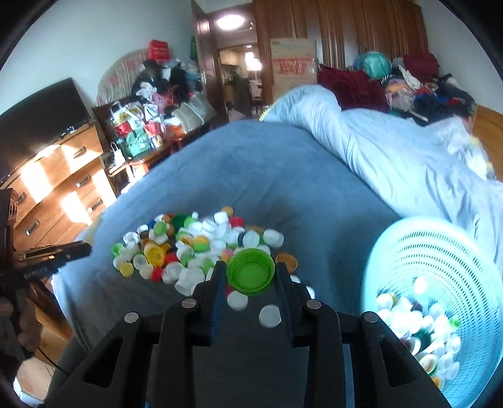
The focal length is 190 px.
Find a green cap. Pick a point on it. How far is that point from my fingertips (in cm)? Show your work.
Where the fingertips would meet: pixel (249, 270), depth ≈ 12.9 cm
Green cap: pixel (250, 275), depth ≈ 11.3 cm
Ahead = object depth - fingertip depth = 11.3 - 12.9 = -1.6 cm
Right of the fingertips ≈ 0.0 cm
Down from the fingertips ≈ -0.2 cm
Distance = √(ahead² + right² + down²) = √((-1.6)² + 0.0² + (-0.2)²) = 1.6 cm
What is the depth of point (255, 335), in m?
0.237
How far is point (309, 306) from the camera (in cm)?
7.2
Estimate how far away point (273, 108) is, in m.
1.165
